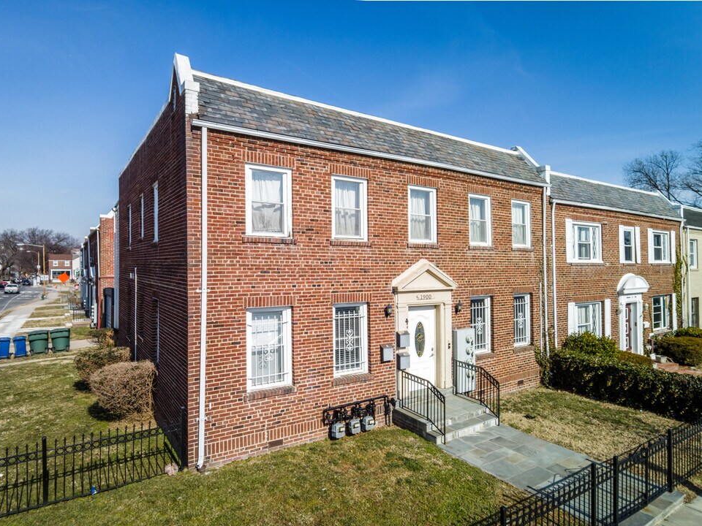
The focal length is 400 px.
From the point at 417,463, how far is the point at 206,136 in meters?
7.59

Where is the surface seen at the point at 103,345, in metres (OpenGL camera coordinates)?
(-9.79, -3.28, -15.50)

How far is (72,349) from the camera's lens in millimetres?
19003

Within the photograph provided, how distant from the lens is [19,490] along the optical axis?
6719 millimetres

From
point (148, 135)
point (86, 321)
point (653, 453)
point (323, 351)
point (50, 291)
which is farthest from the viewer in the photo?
point (50, 291)

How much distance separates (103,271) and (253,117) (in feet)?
66.8

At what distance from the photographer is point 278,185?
8754mm

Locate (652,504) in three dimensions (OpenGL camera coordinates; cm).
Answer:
(488, -392, -651)

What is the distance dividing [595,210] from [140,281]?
17134 mm

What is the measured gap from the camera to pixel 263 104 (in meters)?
9.12

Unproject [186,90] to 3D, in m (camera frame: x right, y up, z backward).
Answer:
(-3.19, 3.36, -7.64)

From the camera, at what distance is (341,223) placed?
379 inches

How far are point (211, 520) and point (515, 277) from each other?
10880 millimetres

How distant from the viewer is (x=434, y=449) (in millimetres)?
8337

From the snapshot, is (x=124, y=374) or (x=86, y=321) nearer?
(x=124, y=374)

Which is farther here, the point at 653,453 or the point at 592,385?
the point at 592,385

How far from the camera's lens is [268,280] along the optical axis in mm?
8322

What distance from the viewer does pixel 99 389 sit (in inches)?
364

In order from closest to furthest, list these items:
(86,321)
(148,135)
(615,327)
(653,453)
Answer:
(653,453)
(148,135)
(615,327)
(86,321)

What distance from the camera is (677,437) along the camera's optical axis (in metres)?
7.27

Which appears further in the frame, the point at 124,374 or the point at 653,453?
the point at 124,374

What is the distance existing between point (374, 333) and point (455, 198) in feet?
15.6

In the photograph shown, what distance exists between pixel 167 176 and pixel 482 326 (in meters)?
9.81
